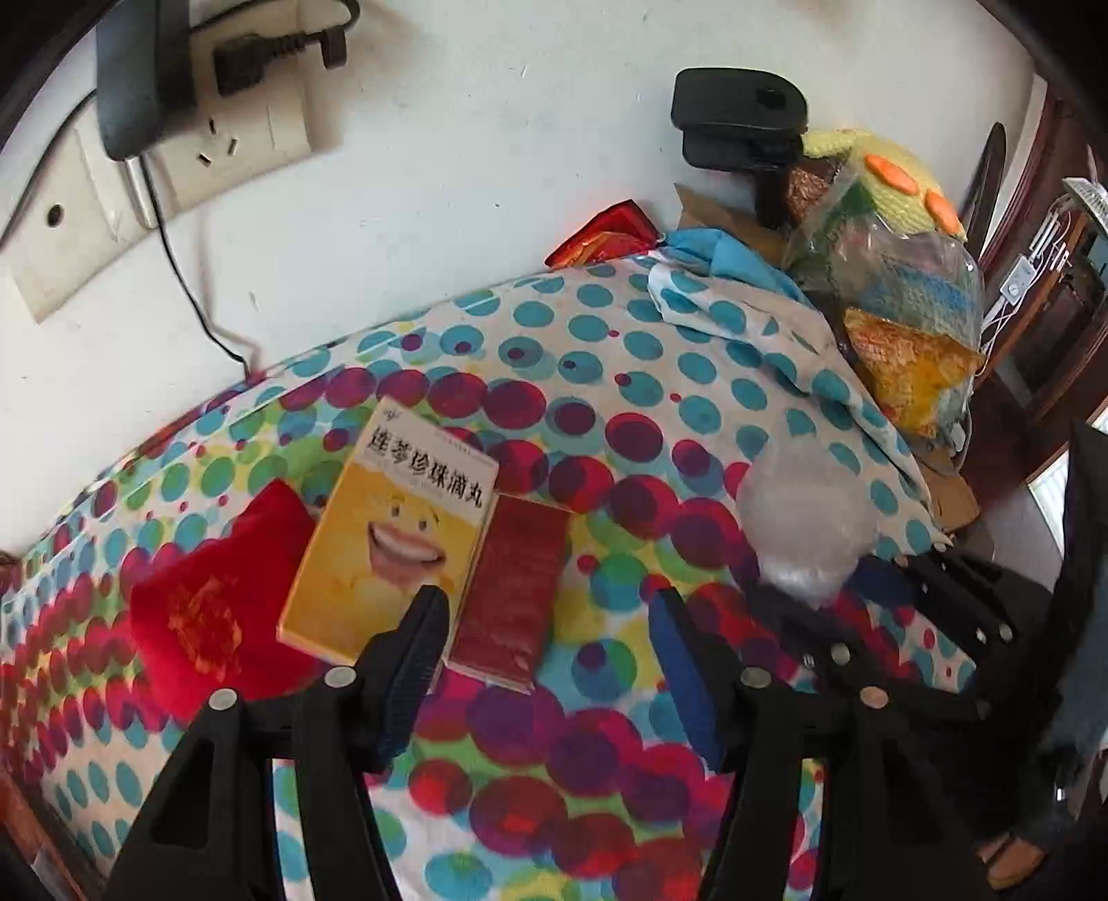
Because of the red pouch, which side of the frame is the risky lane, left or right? left
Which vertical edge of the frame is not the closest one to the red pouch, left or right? right
